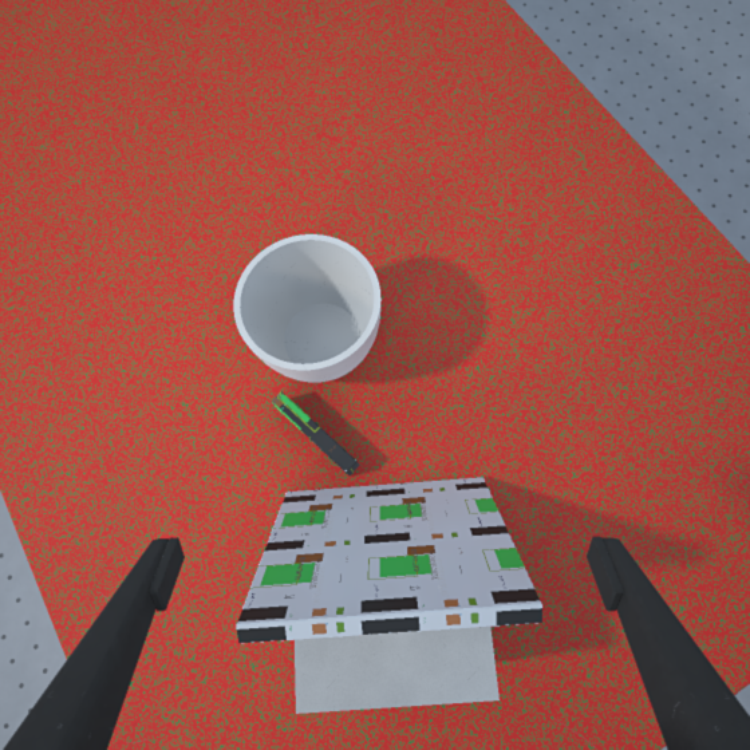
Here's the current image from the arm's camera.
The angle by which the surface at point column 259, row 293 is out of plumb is 7 deg.
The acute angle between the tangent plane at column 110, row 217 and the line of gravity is 90 deg.
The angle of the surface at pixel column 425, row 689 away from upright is 90 deg.
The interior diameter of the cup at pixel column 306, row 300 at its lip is 79 mm.
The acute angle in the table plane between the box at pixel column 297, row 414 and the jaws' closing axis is 43 deg.
